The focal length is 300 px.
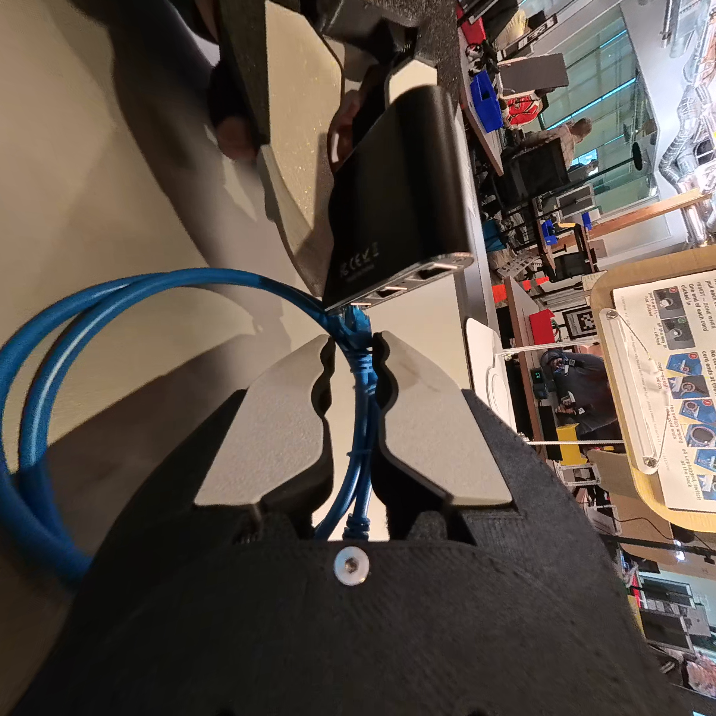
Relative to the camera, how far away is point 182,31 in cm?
16.9

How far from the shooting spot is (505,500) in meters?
0.064

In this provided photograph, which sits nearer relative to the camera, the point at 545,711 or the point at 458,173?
the point at 545,711

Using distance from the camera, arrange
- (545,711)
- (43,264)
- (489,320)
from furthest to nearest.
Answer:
(489,320) → (43,264) → (545,711)

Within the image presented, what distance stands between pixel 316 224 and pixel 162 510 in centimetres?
10.1

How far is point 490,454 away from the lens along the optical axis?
0.241 ft

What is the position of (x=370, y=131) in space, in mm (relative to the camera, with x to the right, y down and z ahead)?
(4, -74, 99)

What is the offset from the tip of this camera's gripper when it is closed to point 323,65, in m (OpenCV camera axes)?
(-0.011, -0.095, -0.038)

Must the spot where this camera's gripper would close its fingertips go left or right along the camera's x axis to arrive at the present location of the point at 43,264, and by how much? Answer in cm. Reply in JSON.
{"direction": "left", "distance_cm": 11.2}

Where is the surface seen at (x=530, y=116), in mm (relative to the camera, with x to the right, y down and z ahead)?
(1975, -2771, 3447)

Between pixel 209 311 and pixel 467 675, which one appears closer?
pixel 467 675

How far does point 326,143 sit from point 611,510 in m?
2.310

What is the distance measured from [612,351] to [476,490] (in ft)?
1.516

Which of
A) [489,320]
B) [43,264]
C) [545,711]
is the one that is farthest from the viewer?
[489,320]

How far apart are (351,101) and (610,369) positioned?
462 mm

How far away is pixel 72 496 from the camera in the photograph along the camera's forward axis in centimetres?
10.3

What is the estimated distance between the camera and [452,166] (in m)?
0.086

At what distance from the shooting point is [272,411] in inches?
3.40

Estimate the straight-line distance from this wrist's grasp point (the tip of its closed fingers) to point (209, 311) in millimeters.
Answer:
75

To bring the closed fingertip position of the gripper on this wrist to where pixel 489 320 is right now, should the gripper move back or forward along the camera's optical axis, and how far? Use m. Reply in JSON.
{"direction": "forward", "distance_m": 0.382}

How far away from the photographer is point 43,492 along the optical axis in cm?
9.5

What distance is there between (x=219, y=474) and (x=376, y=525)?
0.585 feet

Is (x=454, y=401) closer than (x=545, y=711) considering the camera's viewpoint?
No

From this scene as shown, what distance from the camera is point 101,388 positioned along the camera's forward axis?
114mm

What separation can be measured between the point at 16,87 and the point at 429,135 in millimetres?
153

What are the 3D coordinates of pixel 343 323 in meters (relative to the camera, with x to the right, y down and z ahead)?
(-0.006, -0.015, 0.134)

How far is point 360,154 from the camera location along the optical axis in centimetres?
10.3
